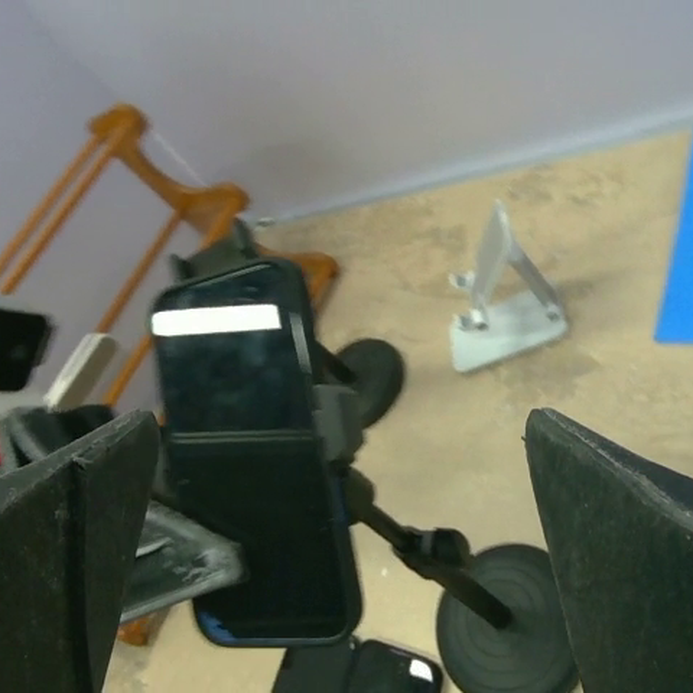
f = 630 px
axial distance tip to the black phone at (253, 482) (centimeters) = 3.4
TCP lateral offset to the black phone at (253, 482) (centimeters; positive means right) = -3.6
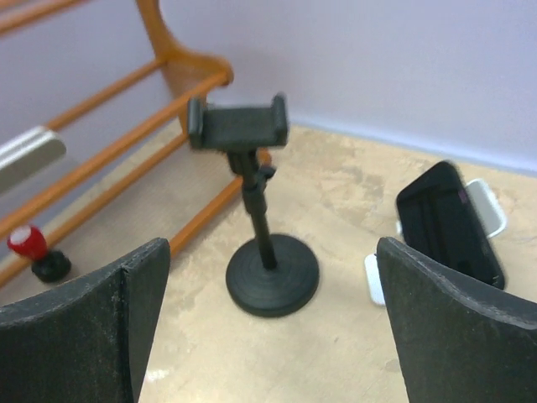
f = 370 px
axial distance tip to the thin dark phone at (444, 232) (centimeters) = 10.9
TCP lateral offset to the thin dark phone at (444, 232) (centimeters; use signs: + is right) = 15.6
